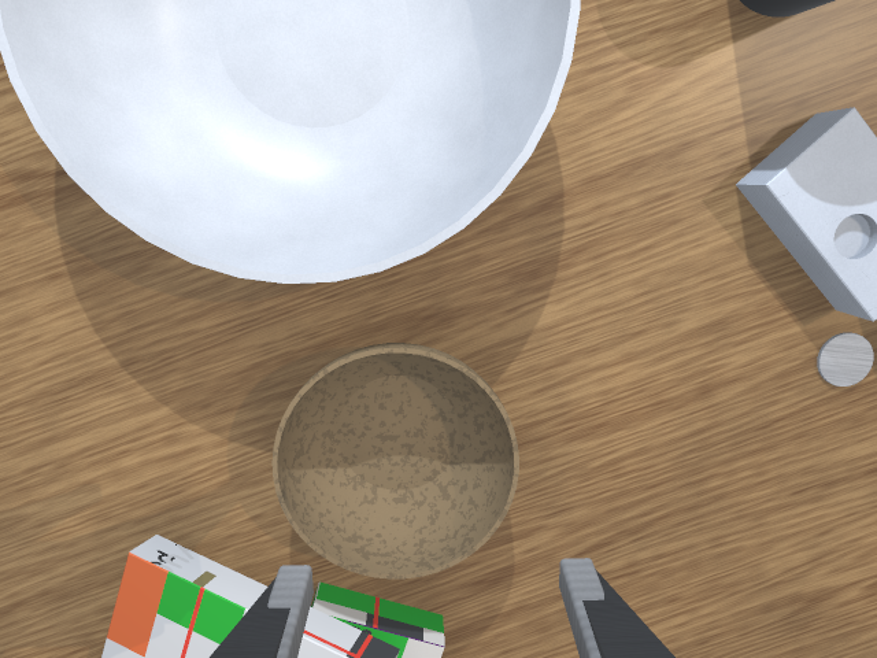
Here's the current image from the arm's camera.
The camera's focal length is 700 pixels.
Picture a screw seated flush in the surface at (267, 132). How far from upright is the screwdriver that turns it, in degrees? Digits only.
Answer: 9
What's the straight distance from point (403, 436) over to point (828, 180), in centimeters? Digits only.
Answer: 18.7
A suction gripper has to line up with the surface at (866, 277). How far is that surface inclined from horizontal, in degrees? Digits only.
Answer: 0
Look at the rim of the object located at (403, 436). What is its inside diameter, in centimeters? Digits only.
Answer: 8.6
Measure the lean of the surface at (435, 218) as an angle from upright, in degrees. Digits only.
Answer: 22
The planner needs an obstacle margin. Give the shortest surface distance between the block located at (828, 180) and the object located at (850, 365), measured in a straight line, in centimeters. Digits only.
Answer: 1.0
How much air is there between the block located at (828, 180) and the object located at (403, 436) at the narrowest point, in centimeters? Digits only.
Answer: 12.3
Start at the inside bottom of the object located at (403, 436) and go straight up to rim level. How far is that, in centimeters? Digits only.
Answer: 3.5
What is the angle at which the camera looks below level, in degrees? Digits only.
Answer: 78
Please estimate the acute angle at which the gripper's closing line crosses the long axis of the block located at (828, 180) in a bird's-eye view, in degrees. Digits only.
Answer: 48
